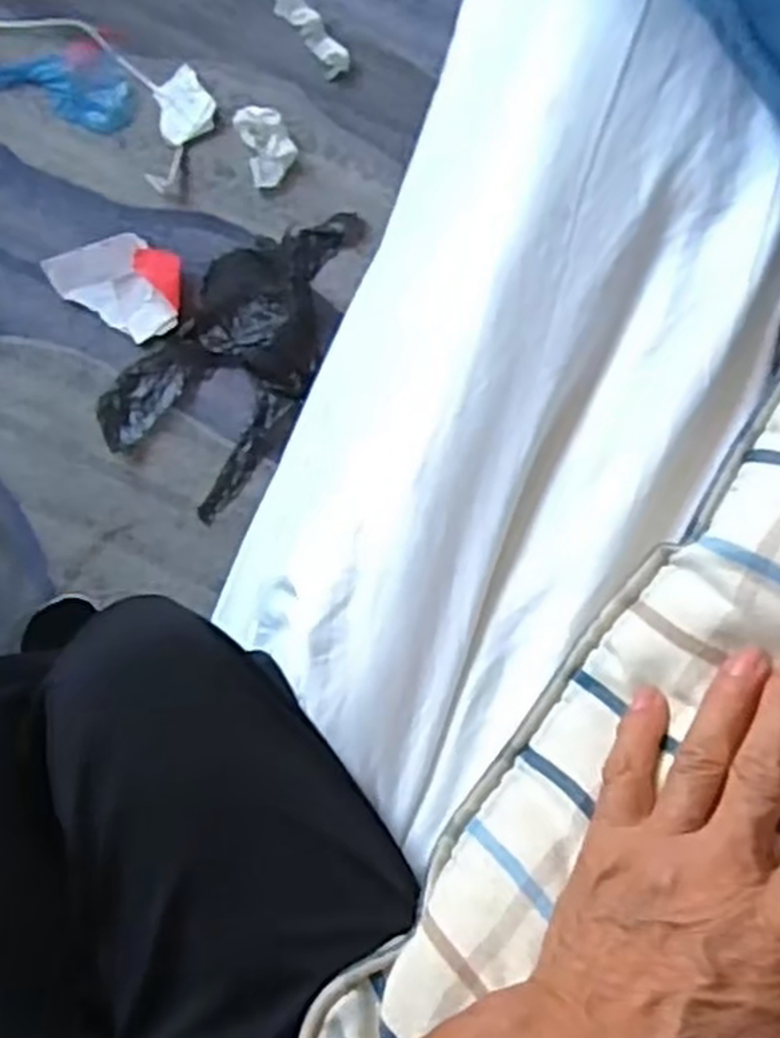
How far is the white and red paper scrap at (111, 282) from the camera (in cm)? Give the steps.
Edge pixels: (48, 258), (169, 332)
Actual size ≈ 14.2 cm
Size in pixels = √((169 - 48)² + (332 - 258)²) = 142 px
Focal length ≈ 960 px
Distance from the camera = focal length × actual size / size in pixels = 960 × 14.2 / 142 = 96.0 cm
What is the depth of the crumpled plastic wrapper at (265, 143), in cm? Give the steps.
Edge pixels: (246, 106), (276, 190)
Actual size ≈ 9.1 cm
Size in pixels = √((276 - 246)² + (190 - 106)²) = 89 px
Distance from the camera = focal length × actual size / size in pixels = 960 × 9.1 / 89 = 98.2 cm
